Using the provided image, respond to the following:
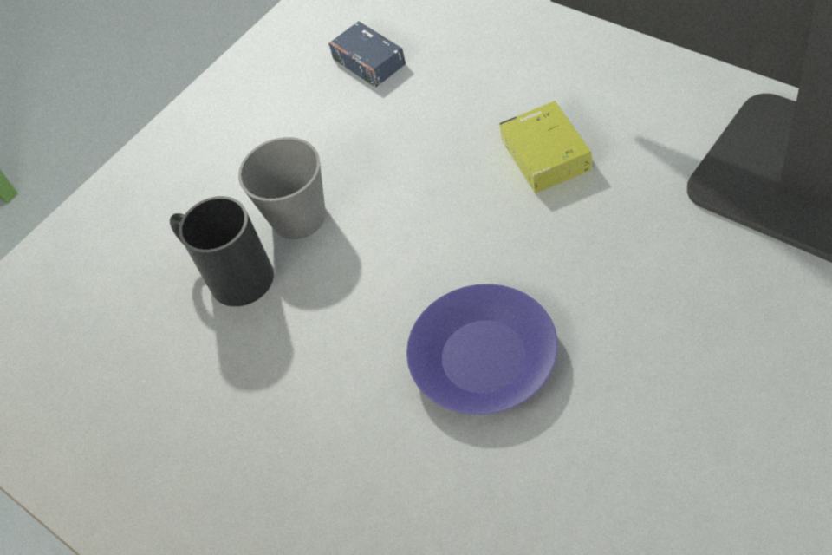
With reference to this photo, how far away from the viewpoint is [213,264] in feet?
3.293

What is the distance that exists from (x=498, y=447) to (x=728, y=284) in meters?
0.275

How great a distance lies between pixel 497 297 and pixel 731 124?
0.322 meters

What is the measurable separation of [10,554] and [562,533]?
1278 mm

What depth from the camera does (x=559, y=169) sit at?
107.1cm

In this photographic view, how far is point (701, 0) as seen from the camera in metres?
0.950

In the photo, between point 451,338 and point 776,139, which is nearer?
point 451,338

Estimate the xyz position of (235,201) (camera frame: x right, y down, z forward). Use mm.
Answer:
(-179, -75, 1020)

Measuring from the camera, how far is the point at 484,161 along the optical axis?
1124 mm

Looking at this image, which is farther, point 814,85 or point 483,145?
point 483,145

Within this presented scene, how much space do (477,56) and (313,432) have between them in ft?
1.666

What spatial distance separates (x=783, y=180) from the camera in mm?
1020

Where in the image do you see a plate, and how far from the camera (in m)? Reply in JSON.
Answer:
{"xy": [482, 349], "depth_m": 0.984}

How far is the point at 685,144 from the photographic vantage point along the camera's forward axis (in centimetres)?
109.3

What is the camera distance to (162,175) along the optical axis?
1.190 m

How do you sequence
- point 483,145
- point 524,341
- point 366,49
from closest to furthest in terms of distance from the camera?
point 524,341
point 483,145
point 366,49

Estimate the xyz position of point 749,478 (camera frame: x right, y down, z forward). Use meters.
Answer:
(0.283, 0.170, 0.874)

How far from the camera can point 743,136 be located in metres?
1.074
